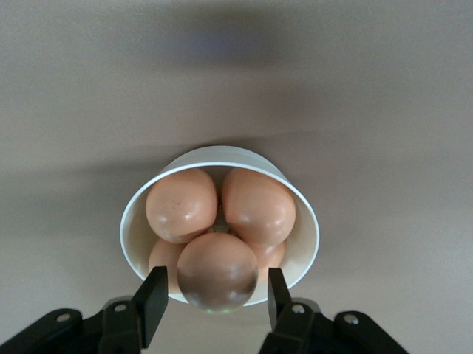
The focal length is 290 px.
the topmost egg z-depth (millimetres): 141
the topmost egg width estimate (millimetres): 43
